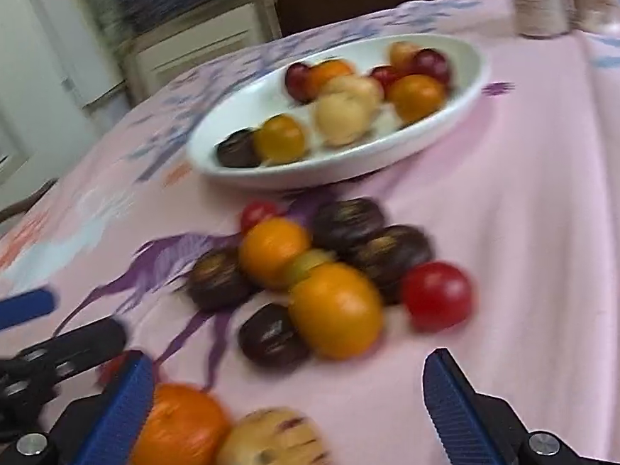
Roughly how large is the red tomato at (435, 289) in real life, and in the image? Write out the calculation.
Real size ~ 2.8 cm
Edges: (424, 263), (451, 326)
Apparent size = sqrt((451 - 424)**2 + (326 - 263)**2) = 69 px
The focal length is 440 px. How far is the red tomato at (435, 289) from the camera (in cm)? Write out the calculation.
Distance from the camera = focal length * real size / apparent size = 440 * 2.8 / 69 = 17.9 cm
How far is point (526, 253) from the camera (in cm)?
18.6
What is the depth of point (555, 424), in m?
0.122
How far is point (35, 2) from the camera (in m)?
1.189
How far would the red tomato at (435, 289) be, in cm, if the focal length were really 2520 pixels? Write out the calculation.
Distance from the camera = focal length * real size / apparent size = 2520 * 2.8 / 69 = 102.3 cm
